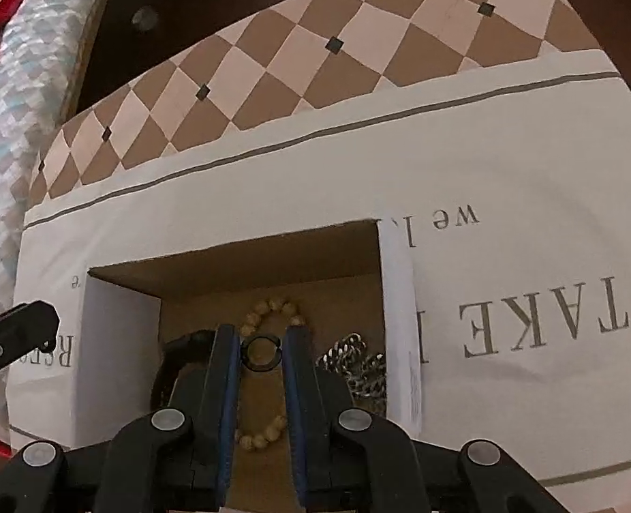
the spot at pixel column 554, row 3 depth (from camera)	9.1 in
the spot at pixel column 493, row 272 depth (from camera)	8.4 in
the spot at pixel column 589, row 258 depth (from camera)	7.6 in
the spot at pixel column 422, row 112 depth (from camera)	9.9 in
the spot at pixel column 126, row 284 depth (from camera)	9.7 in
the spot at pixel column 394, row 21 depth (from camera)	10.9 in
